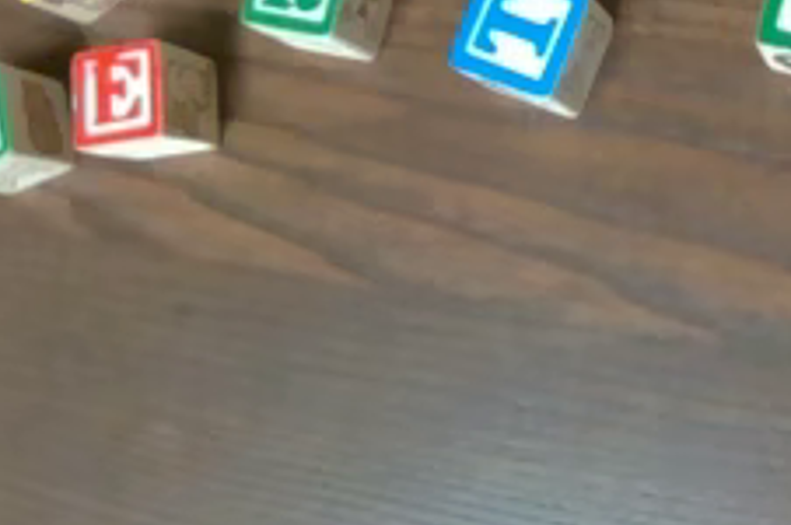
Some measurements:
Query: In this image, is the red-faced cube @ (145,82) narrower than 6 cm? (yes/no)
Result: yes
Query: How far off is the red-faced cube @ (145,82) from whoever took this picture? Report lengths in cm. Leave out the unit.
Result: 32.5
